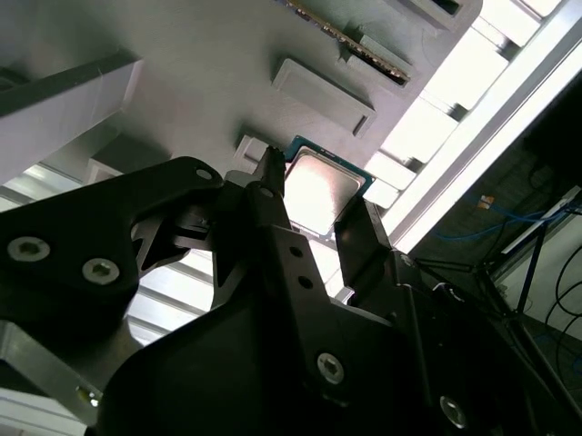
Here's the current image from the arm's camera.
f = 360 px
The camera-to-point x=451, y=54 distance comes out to 19.6 cm.
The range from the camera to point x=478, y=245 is 130.9 cm.
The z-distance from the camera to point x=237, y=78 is 20.0 cm.
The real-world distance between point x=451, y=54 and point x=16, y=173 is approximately 21.2 cm.
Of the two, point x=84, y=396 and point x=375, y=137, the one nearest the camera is point x=84, y=396.
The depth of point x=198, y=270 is 28.8 cm.
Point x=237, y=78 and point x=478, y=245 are 133.5 cm apart.
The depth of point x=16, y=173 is 12.7 cm.
